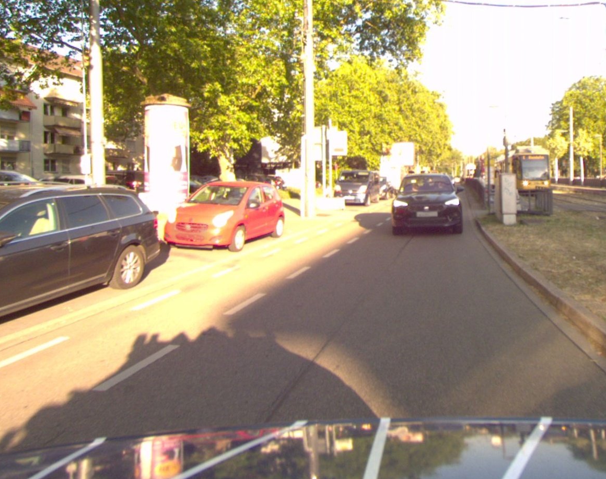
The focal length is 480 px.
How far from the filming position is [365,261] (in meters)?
9.59

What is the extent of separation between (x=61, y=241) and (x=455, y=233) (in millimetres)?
9289

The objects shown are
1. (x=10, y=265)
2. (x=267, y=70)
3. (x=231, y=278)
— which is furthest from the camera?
(x=267, y=70)

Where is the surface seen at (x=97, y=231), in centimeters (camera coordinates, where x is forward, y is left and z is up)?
(694, 261, 16)

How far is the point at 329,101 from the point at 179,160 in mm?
35083

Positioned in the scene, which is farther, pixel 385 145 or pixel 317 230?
pixel 385 145

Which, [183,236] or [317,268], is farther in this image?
[183,236]

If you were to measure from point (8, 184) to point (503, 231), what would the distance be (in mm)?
15229

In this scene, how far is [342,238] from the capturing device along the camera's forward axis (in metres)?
13.2

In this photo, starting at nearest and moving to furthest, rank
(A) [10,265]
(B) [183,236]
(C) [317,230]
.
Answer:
(A) [10,265] < (B) [183,236] < (C) [317,230]

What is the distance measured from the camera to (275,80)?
22.0 m

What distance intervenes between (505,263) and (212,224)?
5831 millimetres

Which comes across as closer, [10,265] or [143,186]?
[10,265]

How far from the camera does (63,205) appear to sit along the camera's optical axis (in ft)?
21.5

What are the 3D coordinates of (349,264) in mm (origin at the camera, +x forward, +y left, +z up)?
(9319, -987, -461)

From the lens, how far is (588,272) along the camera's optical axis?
262 inches

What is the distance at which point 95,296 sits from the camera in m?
7.58

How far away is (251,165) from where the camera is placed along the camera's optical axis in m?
63.2

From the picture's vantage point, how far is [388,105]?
50316mm

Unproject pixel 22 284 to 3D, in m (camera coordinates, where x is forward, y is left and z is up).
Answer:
(5.76, 2.87, -0.42)

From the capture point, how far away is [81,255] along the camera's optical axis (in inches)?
257

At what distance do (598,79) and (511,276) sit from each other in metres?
74.5

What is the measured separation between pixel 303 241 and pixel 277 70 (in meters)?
11.9
